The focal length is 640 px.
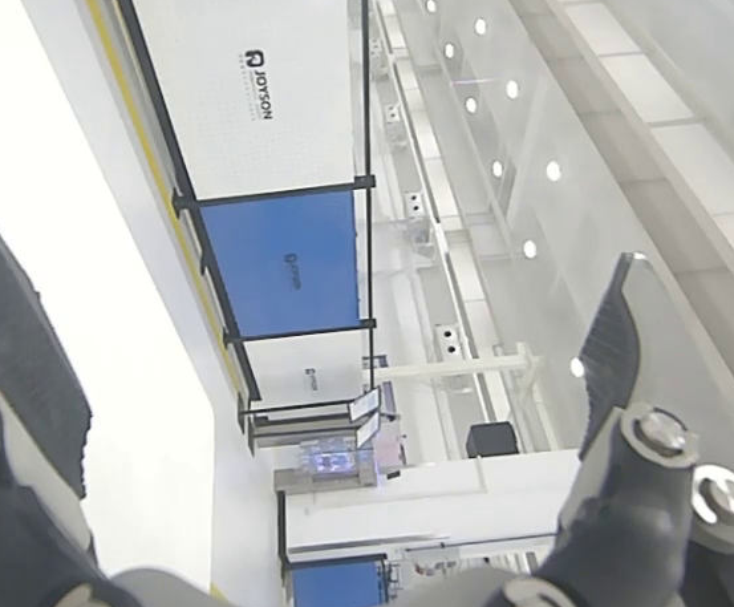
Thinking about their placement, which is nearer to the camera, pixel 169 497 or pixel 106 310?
pixel 106 310

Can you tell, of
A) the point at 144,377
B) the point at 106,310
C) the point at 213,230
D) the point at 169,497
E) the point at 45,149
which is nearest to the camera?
the point at 45,149

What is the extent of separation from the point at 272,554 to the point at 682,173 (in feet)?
14.152

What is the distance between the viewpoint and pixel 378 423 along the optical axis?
4.739 metres

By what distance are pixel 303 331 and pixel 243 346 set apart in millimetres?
435

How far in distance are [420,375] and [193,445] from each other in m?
5.417

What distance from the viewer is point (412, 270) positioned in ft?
21.944

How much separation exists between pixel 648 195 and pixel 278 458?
12.865 feet

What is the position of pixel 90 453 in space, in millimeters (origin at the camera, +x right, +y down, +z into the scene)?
(-233, 124, 502)

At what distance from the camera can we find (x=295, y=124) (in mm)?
2585

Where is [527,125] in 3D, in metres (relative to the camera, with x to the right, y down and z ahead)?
(1.731, -1.945, 6.408)

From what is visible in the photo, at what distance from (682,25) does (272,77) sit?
3.938 meters

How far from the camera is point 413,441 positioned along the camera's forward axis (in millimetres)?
6262

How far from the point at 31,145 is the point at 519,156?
6.521 m

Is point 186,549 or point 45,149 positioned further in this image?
point 186,549

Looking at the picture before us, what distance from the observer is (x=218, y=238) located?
314.4cm

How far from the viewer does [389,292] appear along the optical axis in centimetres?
654.1

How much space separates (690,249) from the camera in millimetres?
4977

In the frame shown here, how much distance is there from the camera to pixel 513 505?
4.969 meters

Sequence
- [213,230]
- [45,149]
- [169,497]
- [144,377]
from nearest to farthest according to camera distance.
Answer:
1. [45,149]
2. [144,377]
3. [169,497]
4. [213,230]

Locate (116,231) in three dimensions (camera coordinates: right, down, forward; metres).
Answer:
(-0.259, -0.074, 0.588)

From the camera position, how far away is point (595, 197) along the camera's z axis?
576.0cm

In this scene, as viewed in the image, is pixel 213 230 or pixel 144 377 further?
pixel 213 230
